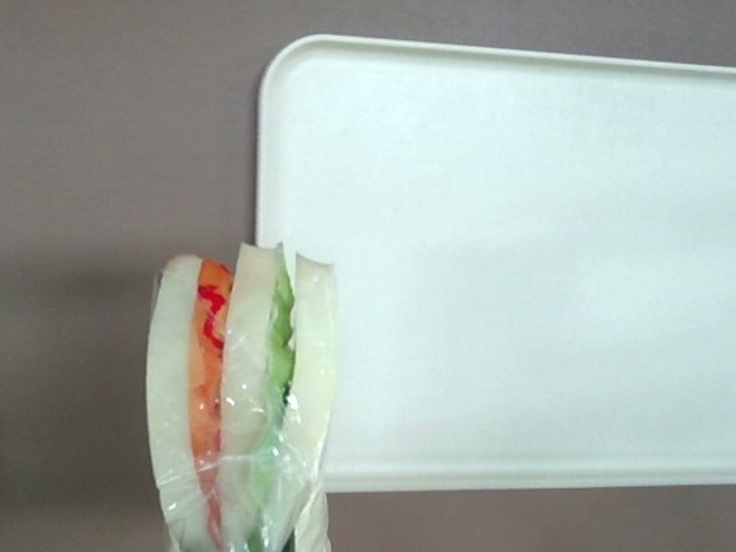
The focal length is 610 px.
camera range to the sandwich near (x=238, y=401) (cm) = 13.6
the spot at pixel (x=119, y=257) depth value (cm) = 33.6
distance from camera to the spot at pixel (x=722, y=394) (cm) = 42.4
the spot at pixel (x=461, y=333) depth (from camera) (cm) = 38.1
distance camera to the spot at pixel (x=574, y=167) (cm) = 37.6
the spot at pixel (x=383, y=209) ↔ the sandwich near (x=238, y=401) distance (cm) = 23.5
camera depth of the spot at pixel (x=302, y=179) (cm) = 34.7
